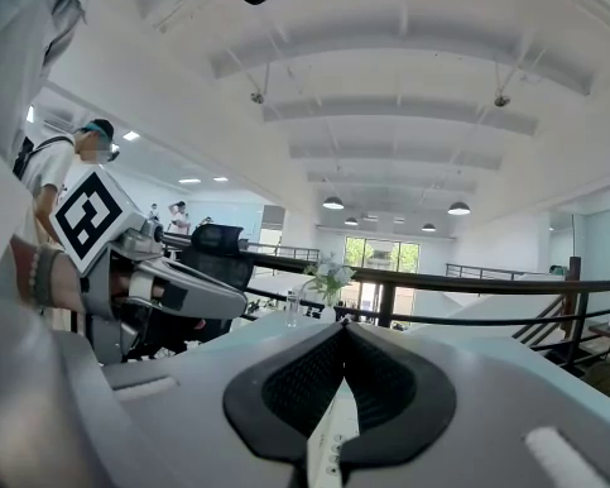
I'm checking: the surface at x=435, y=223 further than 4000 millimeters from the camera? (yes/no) yes
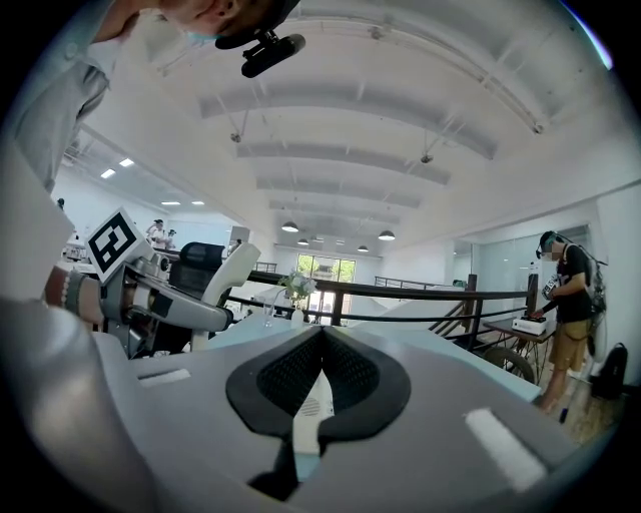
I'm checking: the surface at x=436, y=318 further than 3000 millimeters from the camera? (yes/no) no
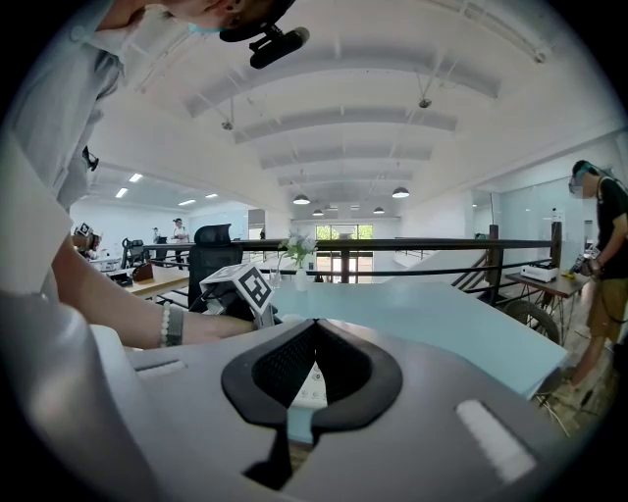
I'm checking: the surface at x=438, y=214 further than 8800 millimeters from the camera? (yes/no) no
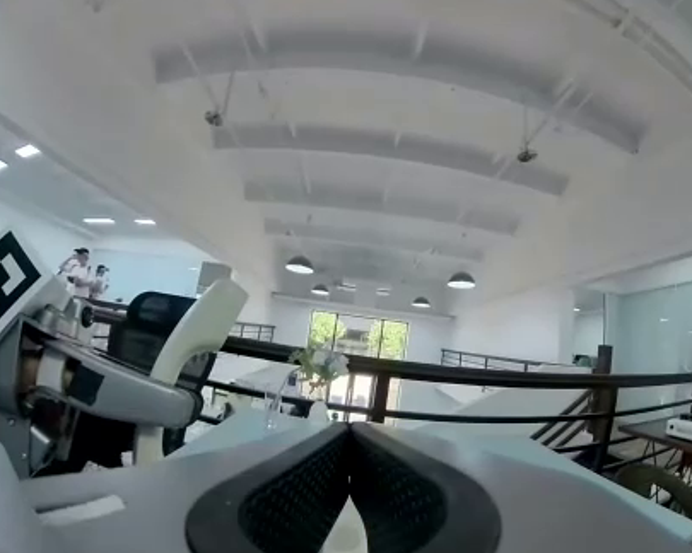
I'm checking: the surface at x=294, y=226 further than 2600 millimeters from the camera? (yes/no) yes
